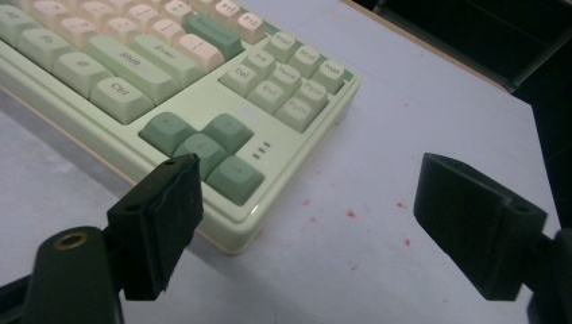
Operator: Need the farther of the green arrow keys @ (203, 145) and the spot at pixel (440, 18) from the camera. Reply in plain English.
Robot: I think the spot at pixel (440, 18).
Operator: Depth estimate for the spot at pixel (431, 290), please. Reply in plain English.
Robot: Approximately 15.7cm.
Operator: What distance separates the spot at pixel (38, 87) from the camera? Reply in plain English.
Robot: The depth is 13.3cm.
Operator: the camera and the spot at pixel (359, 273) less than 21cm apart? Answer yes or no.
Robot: yes
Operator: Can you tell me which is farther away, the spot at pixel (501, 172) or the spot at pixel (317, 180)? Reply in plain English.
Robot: Looks like the spot at pixel (501, 172).
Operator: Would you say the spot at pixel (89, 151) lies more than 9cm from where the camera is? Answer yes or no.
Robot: yes
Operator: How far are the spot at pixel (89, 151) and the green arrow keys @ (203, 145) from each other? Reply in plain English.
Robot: My estimate is 5.7cm.
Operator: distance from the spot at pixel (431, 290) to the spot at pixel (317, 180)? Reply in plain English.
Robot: That's roughly 8.6cm.
